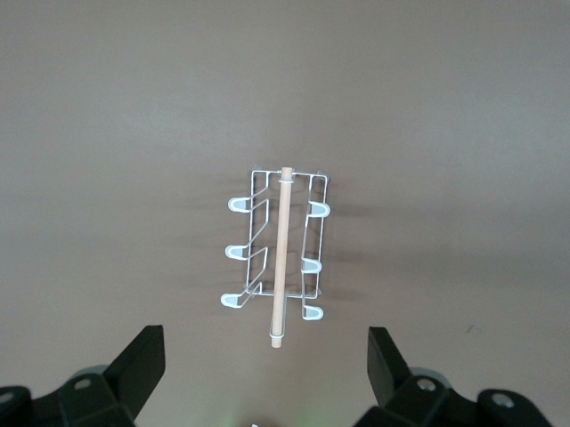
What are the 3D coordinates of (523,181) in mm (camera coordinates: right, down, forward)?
(412, -64, 599)

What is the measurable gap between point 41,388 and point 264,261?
1.776ft

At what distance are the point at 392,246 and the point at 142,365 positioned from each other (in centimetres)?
55.6

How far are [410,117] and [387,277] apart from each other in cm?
28.8

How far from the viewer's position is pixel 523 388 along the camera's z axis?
0.664 metres

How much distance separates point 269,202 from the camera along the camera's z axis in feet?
2.045

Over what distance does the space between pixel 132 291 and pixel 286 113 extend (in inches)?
17.48

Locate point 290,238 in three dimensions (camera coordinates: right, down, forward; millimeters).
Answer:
(5, 39, 634)

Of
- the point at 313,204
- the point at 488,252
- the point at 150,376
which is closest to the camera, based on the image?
the point at 150,376

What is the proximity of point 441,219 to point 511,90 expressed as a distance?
0.244 meters

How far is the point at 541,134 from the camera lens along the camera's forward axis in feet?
1.921

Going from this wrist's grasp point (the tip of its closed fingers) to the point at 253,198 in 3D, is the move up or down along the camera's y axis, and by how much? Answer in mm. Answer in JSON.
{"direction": "up", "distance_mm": 96}

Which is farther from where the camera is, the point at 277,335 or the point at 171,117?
the point at 171,117

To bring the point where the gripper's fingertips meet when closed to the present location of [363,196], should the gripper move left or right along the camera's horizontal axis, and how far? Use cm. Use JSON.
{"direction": "right", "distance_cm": 14.6}

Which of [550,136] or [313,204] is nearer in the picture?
[313,204]

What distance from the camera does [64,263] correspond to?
65.9 cm

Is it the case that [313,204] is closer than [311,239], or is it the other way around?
[313,204]

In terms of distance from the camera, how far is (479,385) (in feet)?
2.189

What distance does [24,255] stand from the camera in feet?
2.161

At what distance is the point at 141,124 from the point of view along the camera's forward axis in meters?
0.610

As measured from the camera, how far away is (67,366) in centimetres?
69.6

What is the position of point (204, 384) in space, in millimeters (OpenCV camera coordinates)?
(-168, 337, 691)

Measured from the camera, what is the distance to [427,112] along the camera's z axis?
23.12 inches

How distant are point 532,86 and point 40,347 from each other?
103.5cm

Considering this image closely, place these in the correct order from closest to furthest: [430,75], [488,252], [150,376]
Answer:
[150,376]
[430,75]
[488,252]

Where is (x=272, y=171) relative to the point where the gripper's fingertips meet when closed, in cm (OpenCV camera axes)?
(-1.6, -14.4, 44.8)

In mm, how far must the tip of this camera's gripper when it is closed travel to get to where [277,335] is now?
326
